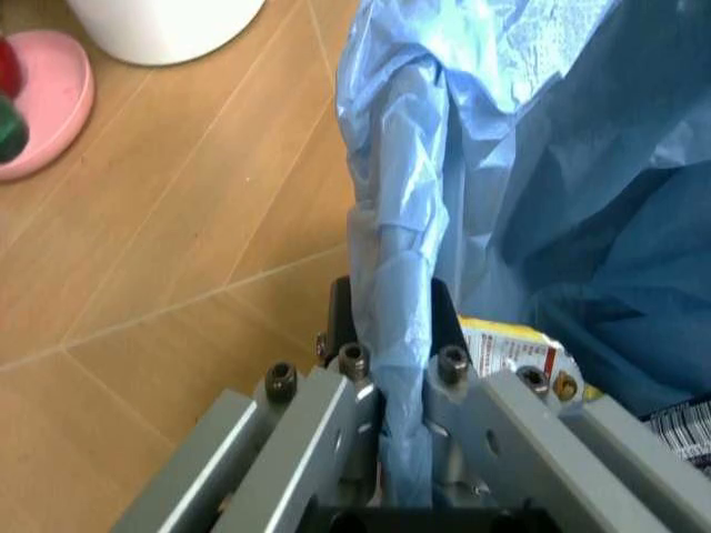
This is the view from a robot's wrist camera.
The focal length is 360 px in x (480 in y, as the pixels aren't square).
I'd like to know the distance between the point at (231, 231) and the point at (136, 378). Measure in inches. 6.8 inches.
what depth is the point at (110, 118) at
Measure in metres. 0.544 metres.
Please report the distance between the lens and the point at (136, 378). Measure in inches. 16.4 inches.
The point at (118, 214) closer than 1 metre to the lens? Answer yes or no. Yes.
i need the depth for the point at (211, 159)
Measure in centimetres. 52.0 centimetres.
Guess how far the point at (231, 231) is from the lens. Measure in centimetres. 48.0 centimetres.
